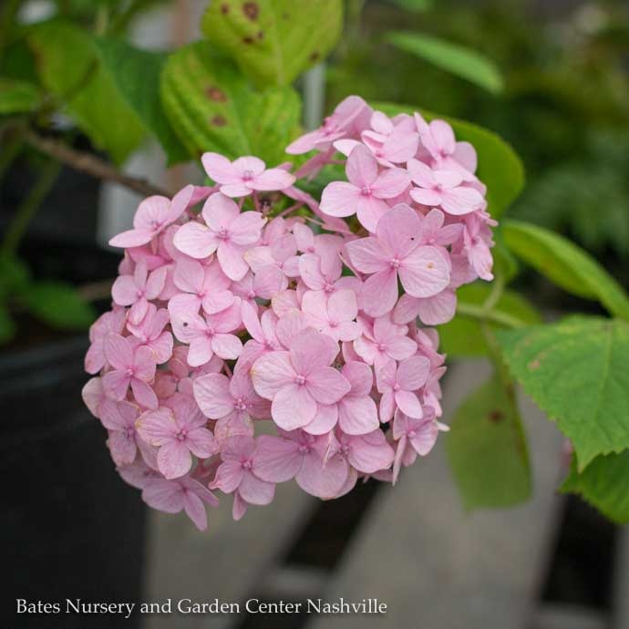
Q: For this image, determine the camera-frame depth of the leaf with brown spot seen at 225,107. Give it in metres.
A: I'd estimate 0.421 m.
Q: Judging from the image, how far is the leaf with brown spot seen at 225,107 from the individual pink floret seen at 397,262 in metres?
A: Best guess: 0.117 m.
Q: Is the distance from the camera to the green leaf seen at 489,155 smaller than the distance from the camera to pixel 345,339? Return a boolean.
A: False
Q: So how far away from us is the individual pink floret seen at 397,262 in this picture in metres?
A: About 0.336 m.
